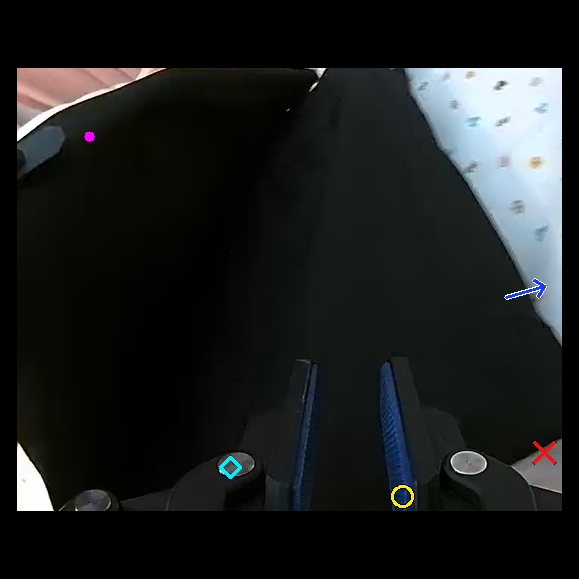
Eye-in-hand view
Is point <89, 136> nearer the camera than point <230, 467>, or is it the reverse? point <230, 467>
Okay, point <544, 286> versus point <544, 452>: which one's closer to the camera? point <544, 452>
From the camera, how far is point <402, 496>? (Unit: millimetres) 77
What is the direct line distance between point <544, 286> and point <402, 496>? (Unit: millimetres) 127
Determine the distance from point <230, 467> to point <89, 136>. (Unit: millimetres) 157
